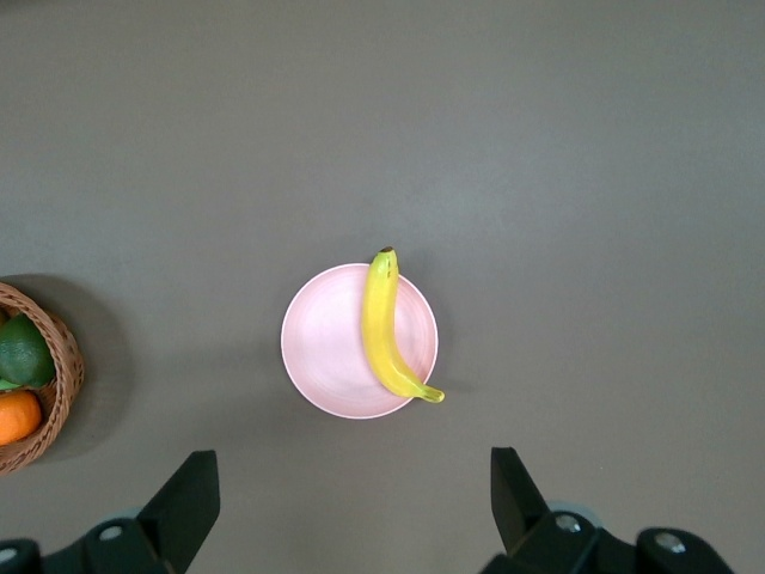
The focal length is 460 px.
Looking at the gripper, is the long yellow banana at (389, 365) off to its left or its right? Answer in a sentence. The long yellow banana at (389, 365) lies to the gripper's right.
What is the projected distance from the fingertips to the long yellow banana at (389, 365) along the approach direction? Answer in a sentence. Depth-wise, along the approach, the long yellow banana at (389, 365) lies in front of the fingers by 39.0 cm.
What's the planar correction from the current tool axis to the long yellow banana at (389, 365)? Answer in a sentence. Aligning the claw with the long yellow banana at (389, 365) in gripper coordinates takes 1.9 cm to the right and 7.8 cm down.
